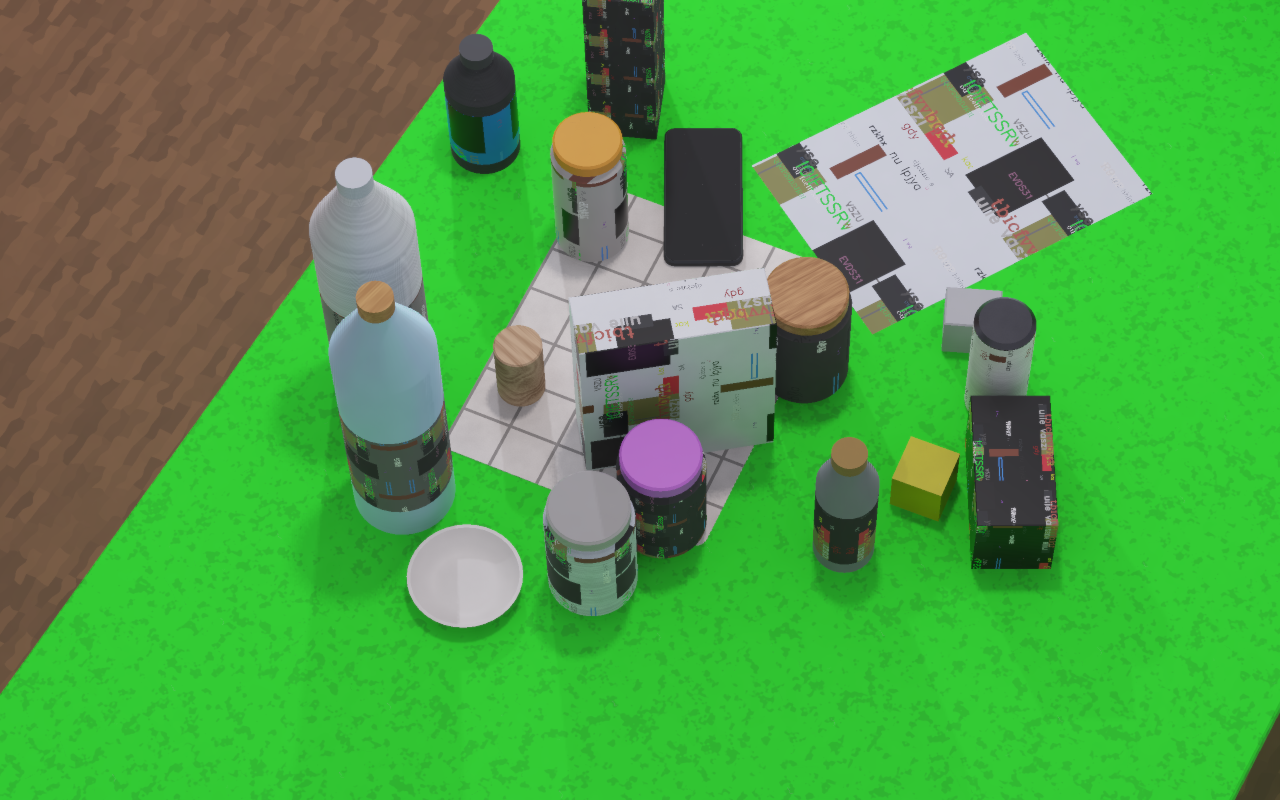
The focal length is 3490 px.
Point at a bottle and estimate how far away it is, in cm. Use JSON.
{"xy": [392, 413], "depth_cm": 281.9}
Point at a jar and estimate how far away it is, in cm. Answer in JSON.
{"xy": [810, 328], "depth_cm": 294.5}
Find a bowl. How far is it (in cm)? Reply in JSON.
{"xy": [464, 575], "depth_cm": 296.8}
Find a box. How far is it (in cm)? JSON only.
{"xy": [675, 362], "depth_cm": 289.0}
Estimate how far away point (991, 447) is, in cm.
293.8
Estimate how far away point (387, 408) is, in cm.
281.2
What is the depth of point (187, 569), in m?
2.980
